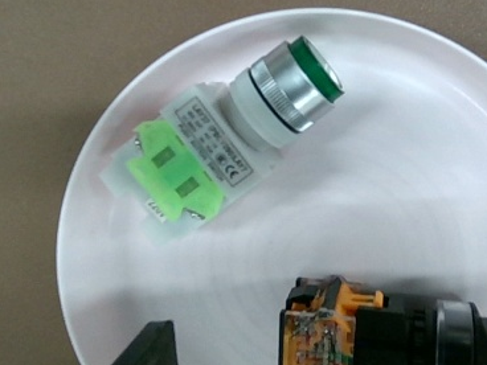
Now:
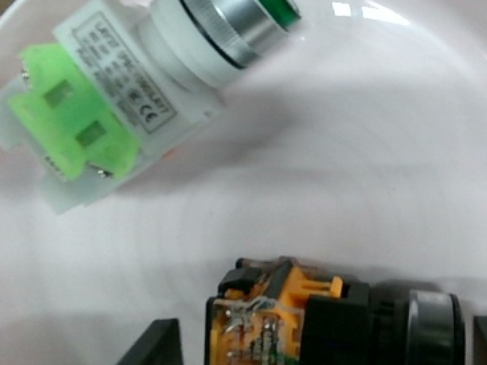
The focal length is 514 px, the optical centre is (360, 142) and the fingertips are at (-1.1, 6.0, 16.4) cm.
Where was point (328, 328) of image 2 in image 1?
[374, 331]
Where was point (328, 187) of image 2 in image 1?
[365, 218]
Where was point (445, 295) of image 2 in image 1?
[465, 303]
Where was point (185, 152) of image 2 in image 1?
[252, 196]
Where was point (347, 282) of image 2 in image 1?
[386, 294]
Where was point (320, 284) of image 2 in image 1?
[366, 297]
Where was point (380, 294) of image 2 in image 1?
[413, 303]
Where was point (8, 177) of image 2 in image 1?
[115, 217]
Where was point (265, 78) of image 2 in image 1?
[315, 137]
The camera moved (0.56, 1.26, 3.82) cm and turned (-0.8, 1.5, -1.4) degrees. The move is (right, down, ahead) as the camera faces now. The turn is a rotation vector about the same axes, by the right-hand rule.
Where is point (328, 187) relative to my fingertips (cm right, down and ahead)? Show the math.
In image 1: (365, 218)
Lens distortion: small
Without the rotation = (365, 218) rotated by (0.8, -1.5, 1.4) degrees = (350, 211)
Parallax in y = 211 - 187 = 24 px
Pixels from centre = 211 - 142 = 69 px
Depth = (focal length * move down - pixels from centre * move ahead) / parallax = (514 * 1.26 - 69 * 3.82) / 24 = (647.64 - 263.58) / 24 = 384.06 / 24 = 16.0 cm
Right of the camera = (x - centre x) * depth / focal length = (328 - 360) * 16.0 / 514 = -1.0 cm
Down from the camera = (y - centre y) * depth / focal length = (187 - 142) * 16.0 / 514 = 1.4 cm
Offset = (right, down, depth) - fingertips = (-1.0, 1.4, 16.0) - (-1.1, 6.0, 16.4) = (0.1, -4.6, -0.4) cm
Is that point where the fingertips would close? no
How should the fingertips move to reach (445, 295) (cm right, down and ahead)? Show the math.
In image 1: (465, 303)
Lens distortion: small
Without the rotation = (465, 303) rotated by (0.8, -1.5, 1.4) degrees = (447, 297)
Parallax in x = 447 - 445 = 2 px, too small to triangulate
Depth by eye: about 14.5 cm
Right of the camera = (x - centre x) * depth / focal length = (445 - 360) * 14.5 / 514 = 2.4 cm
Down from the camera = (y - centre y) * depth / focal length = (295 - 142) * 14.5 / 514 = 4.3 cm
Offset = (right, down, depth) - fingertips = (2.4, 4.3, 14.5) - (-1.1, 6.0, 16.4) = (3.5, -1.7, -1.9) cm
Is that point where the fingertips would close? maybe
